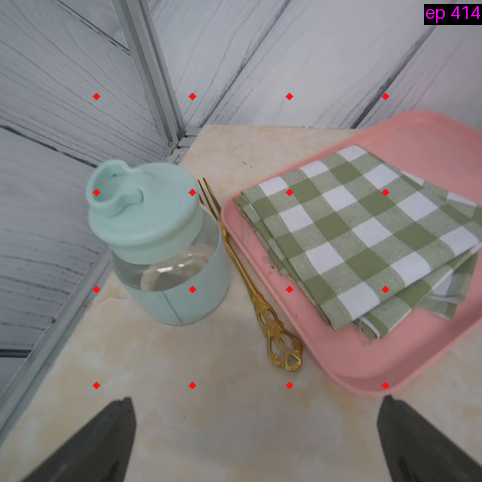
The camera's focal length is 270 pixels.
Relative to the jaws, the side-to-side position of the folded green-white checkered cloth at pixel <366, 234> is 10.1 centimetres right.
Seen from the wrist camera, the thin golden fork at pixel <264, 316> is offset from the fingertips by 1.3 centimetres right.
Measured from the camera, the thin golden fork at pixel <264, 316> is 20.9 centimetres away.
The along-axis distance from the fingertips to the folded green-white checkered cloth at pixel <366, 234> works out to 15.2 centimetres.
